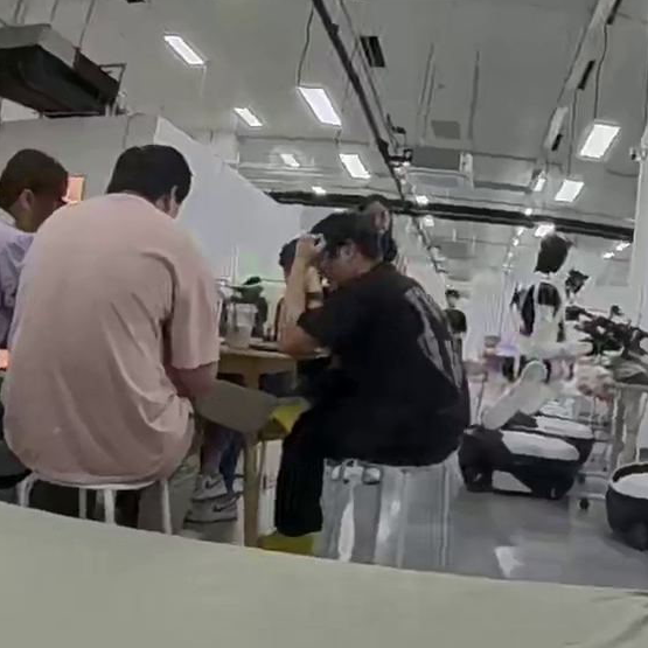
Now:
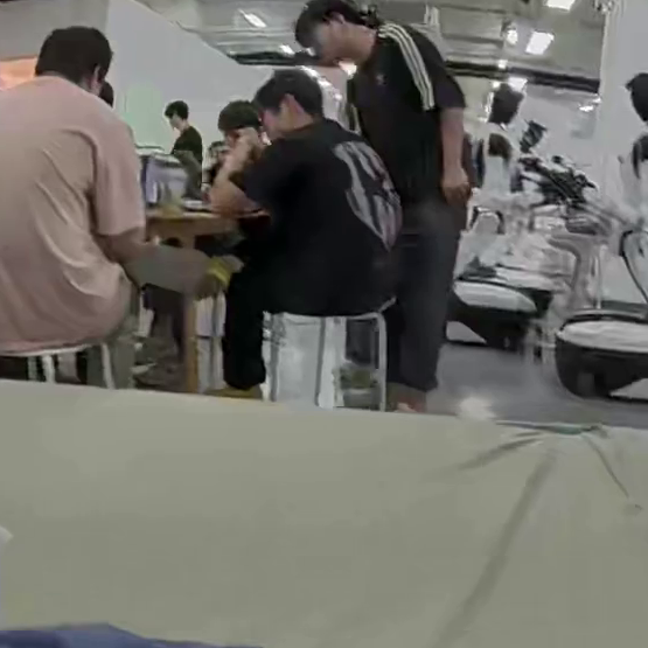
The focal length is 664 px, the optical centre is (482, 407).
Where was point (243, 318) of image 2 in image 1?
[301, 461]
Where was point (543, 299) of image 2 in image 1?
[584, 448]
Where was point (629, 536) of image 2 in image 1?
out of view
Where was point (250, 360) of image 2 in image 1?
[305, 506]
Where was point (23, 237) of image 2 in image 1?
[94, 361]
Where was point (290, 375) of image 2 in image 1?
[347, 523]
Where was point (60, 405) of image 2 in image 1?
[128, 560]
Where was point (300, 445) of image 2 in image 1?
[421, 626]
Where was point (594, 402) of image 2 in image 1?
out of view
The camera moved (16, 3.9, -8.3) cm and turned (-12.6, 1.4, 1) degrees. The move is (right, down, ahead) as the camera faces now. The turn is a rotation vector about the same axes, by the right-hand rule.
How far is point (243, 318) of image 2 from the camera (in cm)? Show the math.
In image 1: (301, 461)
Lens distortion: too large to triangulate
Depth by eye ≈ 220.7 cm
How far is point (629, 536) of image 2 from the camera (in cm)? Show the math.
In image 1: out of view, so can't triangulate
Depth by eye ≈ 73.8 cm
